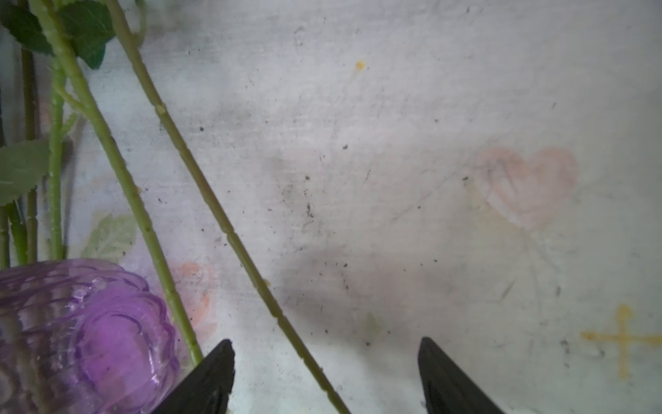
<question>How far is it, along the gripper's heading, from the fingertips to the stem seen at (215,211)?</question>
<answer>about 5.6 cm</answer>
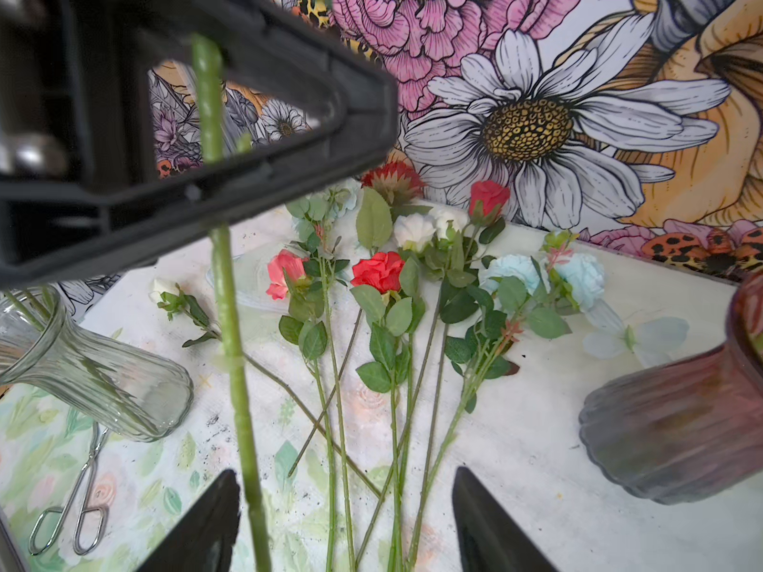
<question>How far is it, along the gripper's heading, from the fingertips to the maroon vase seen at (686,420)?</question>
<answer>about 10.1 cm</answer>
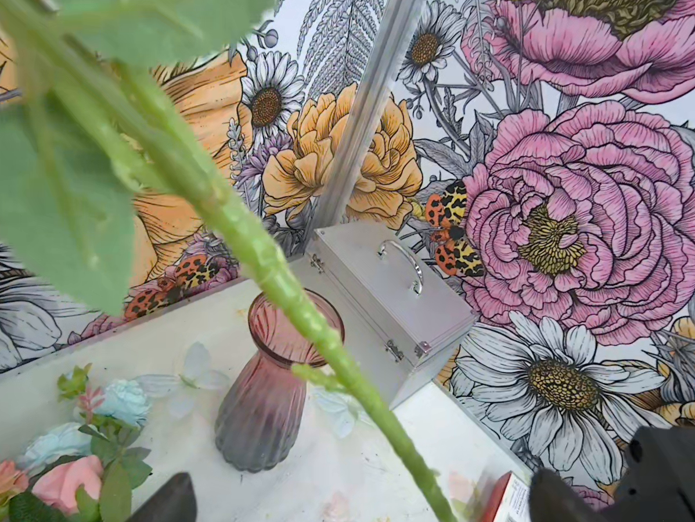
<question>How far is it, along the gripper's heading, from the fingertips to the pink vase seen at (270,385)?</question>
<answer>about 25.0 cm</answer>
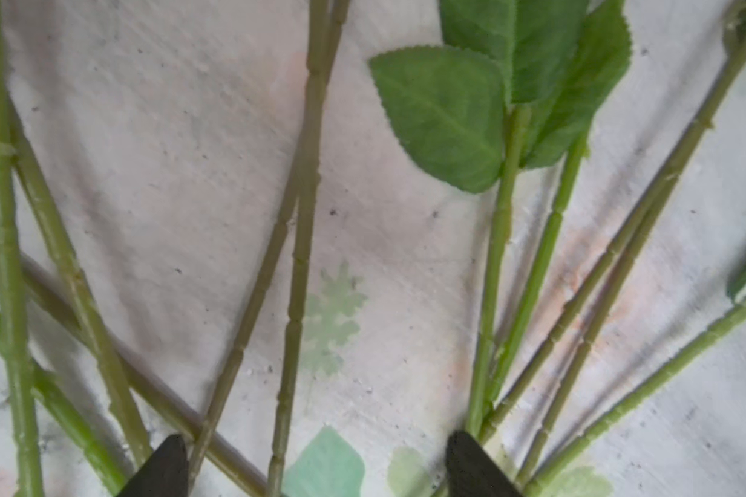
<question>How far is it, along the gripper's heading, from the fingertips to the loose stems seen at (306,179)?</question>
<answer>about 5.0 cm</answer>
